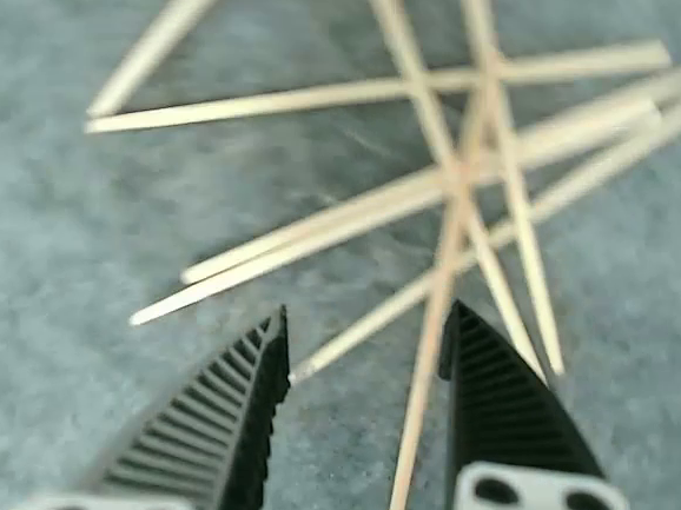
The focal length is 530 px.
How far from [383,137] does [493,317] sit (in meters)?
0.074

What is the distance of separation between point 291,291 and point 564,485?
124mm

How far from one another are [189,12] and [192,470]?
14.9 centimetres

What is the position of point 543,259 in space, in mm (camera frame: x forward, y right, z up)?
(186, 71, -2)

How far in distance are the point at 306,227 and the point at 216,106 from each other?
5.0cm

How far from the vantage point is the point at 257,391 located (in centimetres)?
10.2

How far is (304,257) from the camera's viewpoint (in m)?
0.185

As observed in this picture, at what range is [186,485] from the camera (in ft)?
0.260

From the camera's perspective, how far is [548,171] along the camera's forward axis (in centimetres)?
18.3

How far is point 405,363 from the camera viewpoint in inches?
7.50

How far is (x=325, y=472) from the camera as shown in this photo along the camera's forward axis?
19.6cm

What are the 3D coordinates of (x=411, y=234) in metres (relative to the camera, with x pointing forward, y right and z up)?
(0.185, 0.025, 0.007)

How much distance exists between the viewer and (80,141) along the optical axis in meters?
0.181

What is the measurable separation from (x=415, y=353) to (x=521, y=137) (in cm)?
8.4

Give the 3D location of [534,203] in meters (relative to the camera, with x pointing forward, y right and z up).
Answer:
(0.184, 0.067, 0.018)

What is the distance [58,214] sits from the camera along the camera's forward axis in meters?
0.184

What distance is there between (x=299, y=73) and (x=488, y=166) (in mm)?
71

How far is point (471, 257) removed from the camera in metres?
0.185
